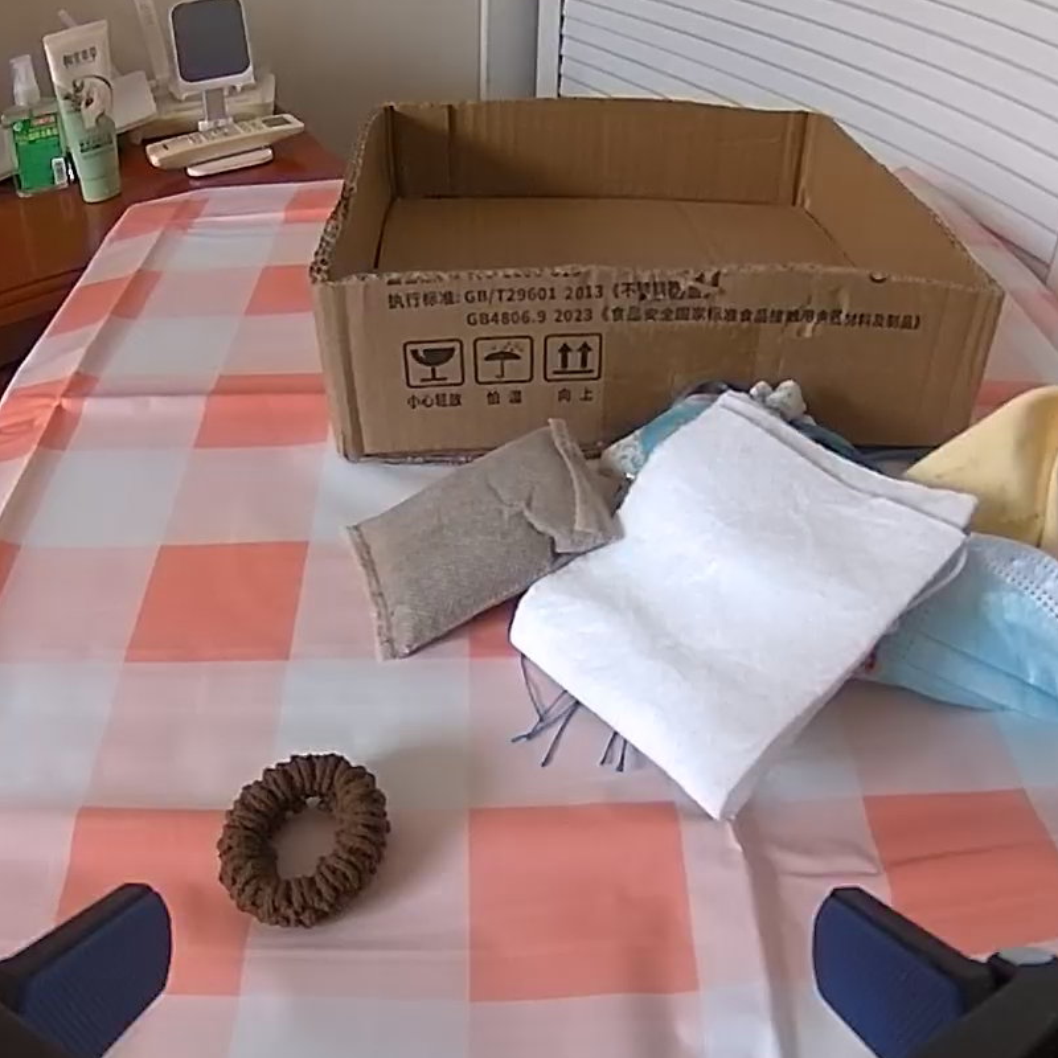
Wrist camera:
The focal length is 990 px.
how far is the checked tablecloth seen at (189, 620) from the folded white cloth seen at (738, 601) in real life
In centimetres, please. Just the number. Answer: 17.7
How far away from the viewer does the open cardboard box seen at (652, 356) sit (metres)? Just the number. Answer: 0.338
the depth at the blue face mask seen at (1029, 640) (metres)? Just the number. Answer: 0.263
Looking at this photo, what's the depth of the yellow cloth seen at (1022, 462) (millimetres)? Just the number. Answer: 269
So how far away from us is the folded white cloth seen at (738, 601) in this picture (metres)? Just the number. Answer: 0.262
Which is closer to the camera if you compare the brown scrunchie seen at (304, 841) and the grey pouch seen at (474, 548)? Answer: brown scrunchie
